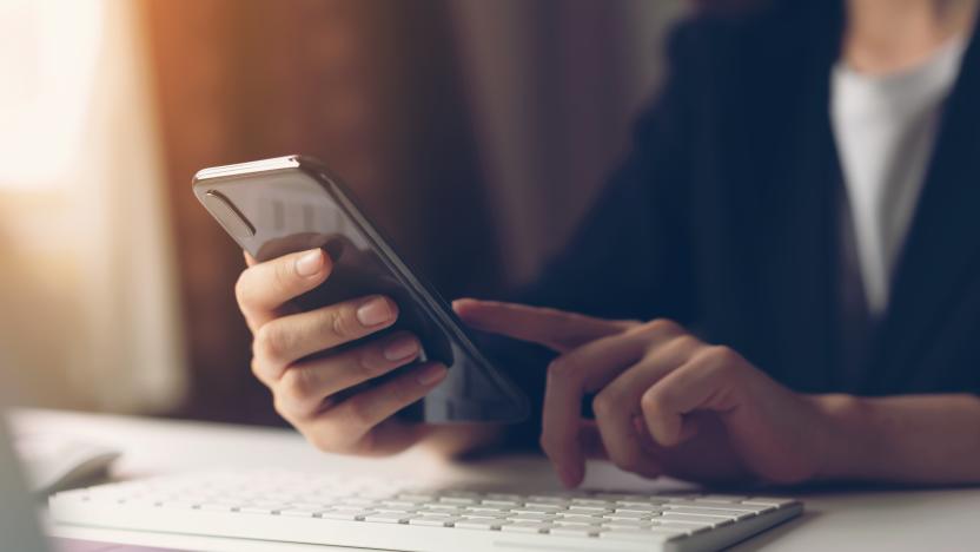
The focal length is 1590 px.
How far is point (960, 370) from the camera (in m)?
0.869
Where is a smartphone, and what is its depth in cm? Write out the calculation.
Pixel: (358, 271)
Edge pixels: (226, 165), (521, 420)
Size in the image = √((521 − 226)² + (420 − 165)²) = 390 px
Physical size ≈ 15.2 cm
Distance from the camera = focal length × physical size / size in the image = 1590 × 15.2 / 390 = 62.0 cm
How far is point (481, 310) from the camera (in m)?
0.701
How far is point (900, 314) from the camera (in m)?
0.911
